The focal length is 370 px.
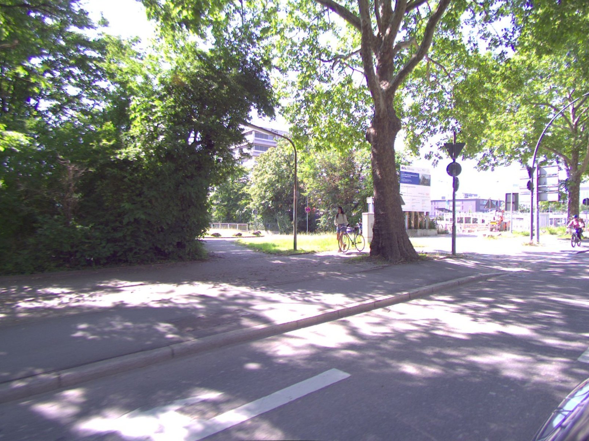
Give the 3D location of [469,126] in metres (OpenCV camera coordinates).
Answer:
(8.95, -4.64, 18.98)

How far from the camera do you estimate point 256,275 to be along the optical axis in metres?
8.50

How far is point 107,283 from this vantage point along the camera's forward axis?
24.3 ft

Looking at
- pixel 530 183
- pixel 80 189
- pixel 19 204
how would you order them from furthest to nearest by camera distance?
1. pixel 530 183
2. pixel 80 189
3. pixel 19 204

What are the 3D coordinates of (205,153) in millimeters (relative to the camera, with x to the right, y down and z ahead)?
(-2550, -1844, 10325)

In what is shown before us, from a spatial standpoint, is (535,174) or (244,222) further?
(244,222)

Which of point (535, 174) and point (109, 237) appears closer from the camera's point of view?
point (109, 237)

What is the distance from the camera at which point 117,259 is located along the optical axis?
989 cm

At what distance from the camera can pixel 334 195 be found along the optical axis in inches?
1437

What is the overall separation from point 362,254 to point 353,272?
10.6ft

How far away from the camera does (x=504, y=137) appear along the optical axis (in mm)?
26079

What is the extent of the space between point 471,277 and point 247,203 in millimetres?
46030

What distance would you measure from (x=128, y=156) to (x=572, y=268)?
1329cm

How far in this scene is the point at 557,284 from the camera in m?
8.80

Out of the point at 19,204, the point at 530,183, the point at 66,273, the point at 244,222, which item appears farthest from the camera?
the point at 244,222

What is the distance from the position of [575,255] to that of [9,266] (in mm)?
19315

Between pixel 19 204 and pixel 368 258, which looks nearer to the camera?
pixel 19 204

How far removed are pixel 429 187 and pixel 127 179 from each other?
3339 cm

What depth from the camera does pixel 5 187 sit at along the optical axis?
31.8 ft

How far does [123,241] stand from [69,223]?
2.05 metres

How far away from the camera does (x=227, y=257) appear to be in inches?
462

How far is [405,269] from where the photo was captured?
32.1ft

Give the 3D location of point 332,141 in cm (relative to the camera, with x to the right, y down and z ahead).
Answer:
(184, -377, 1804)
